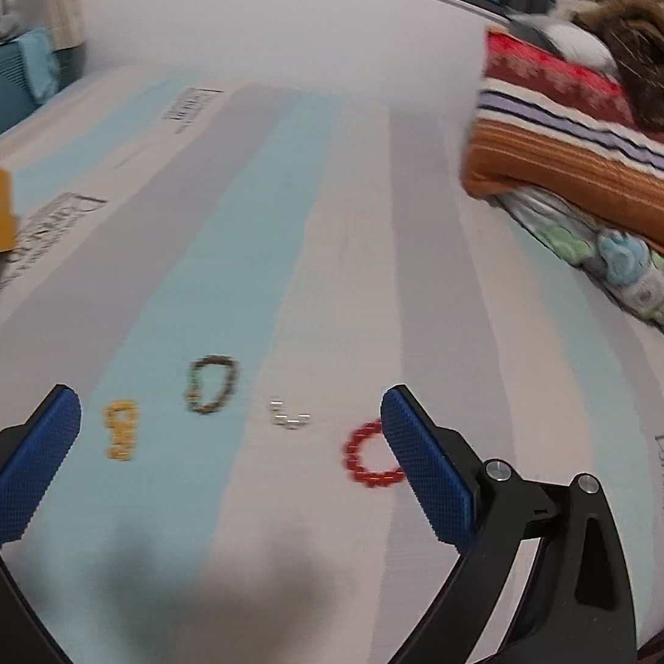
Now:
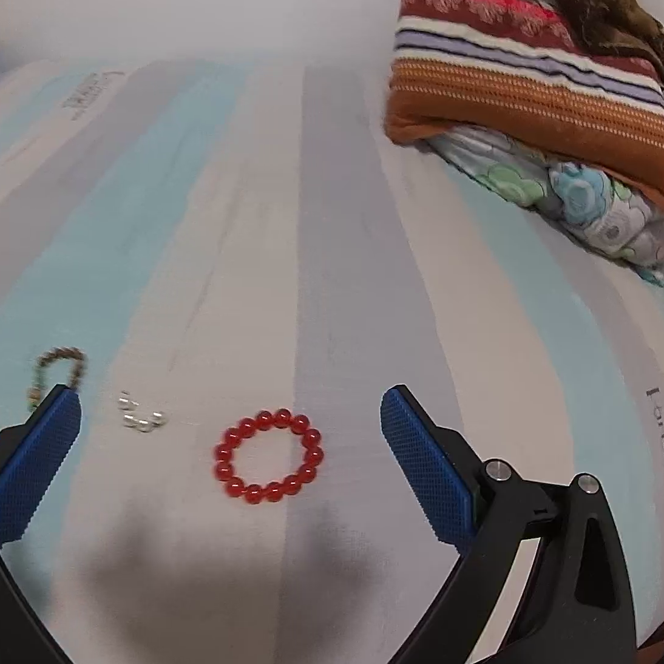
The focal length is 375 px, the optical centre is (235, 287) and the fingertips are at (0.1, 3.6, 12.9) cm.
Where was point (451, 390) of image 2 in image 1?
[507, 419]
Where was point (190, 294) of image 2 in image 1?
[318, 317]
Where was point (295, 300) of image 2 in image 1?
[399, 331]
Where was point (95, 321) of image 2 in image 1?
[241, 332]
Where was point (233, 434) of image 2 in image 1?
[358, 434]
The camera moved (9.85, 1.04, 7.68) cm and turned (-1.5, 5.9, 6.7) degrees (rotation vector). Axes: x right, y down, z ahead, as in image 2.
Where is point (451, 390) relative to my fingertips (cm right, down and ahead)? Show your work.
Match in image 1: (507, 419)
Lens distortion: too large to triangulate
Estimated depth ≈ 28.6 cm
Right of the camera ≈ 19.3 cm
Down from the camera ≈ 9.2 cm
From the fingertips = (right, down, depth) - fingertips = (19.3, 9.2, 28.6) - (0.1, 3.6, 12.9) = (19.2, 5.6, 15.7) cm
Would the fingertips close on that exact spot? no
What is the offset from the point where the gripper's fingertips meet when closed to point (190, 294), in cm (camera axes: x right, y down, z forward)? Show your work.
Match in image 1: (318, 317)
Lens distortion: small
Corrected for the turn = (318, 317) rotated by (1.5, -5.9, -6.7) degrees = (281, 299)
Parallax in x = 281 - 190 = 91 px
Pixels from centre = 281 - 235 = 46 px
Depth = (focal length · move right - pixels from centre · move ahead) / parallax = (375 · 9.85 - 46 · 7.68) / 91 = (3693.75 - 353.28) / 91 = 3340.47 / 91 = 36.7 cm
Right of the camera = (x - centre x) · depth / focal length = (190 - 235) · 36.7 / 375 = -4.4 cm
Down from the camera = (y - centre y) · depth / focal length = (294 - 287) · 36.7 / 375 = 0.7 cm
From the fingertips = (right, down, depth) - fingertips = (-4.4, 0.7, 36.7) - (0.1, 3.6, 12.9) = (-4.5, -2.9, 23.8) cm
Would the fingertips close on that exact spot? no
